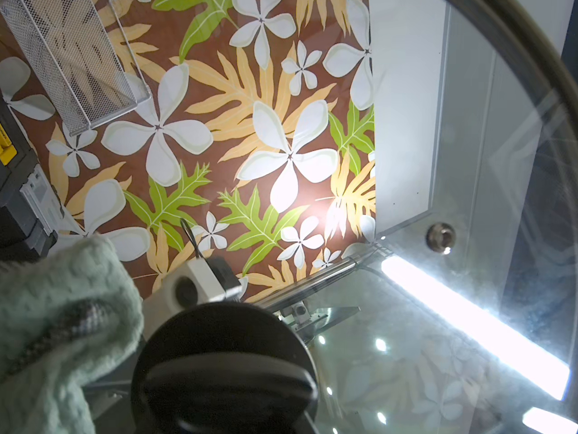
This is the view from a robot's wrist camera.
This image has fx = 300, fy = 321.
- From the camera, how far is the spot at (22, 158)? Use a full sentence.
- The spot at (22, 158) appears at a camera distance of 16.7 inches.
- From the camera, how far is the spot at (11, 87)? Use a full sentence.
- The spot at (11, 87) appears at a camera distance of 18.1 inches.
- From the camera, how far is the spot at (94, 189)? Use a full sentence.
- The spot at (94, 189) appears at a camera distance of 22.5 inches.
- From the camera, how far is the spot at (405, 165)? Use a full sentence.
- The spot at (405, 165) appears at a camera distance of 37.4 inches.
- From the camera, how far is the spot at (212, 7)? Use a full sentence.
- The spot at (212, 7) appears at a camera distance of 22.7 inches.
